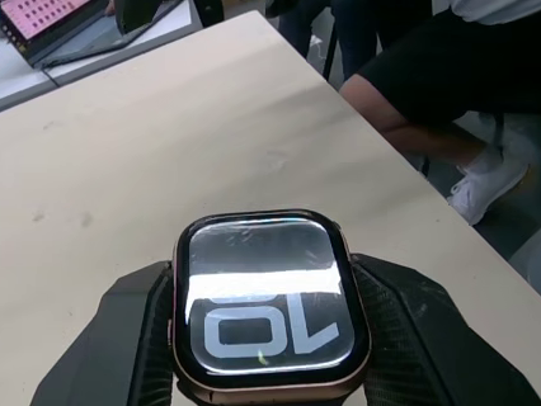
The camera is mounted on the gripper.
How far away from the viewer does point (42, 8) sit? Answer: 50.5 in
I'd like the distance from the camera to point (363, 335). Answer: 3.4 in
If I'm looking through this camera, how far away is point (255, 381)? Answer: 3.1 in
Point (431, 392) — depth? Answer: 2.5 in
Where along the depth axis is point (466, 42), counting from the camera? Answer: 39.9 in
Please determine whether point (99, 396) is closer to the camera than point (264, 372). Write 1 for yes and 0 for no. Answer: 1
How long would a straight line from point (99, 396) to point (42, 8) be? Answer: 57.3 in
